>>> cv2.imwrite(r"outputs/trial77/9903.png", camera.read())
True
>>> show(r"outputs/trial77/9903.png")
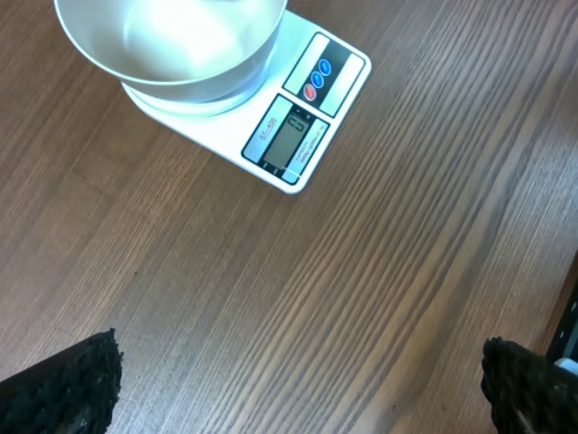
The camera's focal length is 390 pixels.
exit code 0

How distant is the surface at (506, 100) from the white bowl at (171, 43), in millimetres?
319
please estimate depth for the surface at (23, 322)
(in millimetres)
341
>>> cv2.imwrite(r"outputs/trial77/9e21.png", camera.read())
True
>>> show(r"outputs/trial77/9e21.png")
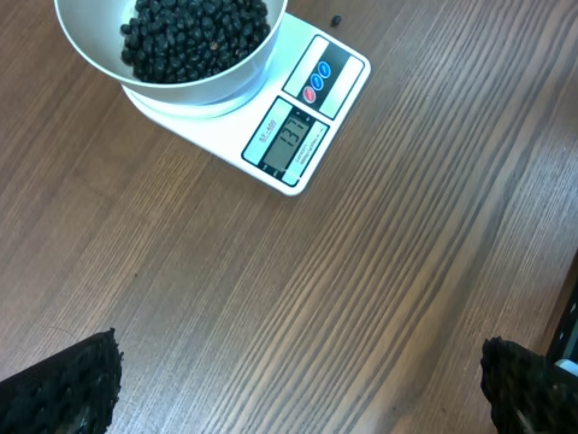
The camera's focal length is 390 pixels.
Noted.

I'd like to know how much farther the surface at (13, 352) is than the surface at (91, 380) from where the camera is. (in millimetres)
249
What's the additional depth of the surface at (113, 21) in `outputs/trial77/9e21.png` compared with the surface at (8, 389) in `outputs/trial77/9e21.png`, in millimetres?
267
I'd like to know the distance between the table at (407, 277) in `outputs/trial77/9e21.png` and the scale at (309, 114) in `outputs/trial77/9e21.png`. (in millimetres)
170
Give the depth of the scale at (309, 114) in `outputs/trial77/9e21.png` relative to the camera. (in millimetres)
350
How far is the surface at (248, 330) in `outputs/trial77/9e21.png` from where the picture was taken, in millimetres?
336
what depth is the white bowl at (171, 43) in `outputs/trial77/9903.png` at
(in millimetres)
343
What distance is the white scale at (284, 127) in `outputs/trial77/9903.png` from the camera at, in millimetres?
348
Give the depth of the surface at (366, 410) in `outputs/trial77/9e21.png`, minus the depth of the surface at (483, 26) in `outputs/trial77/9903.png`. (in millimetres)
-64
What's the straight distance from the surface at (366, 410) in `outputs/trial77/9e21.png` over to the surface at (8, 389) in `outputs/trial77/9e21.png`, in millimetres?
310
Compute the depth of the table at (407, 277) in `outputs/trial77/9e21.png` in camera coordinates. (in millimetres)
342
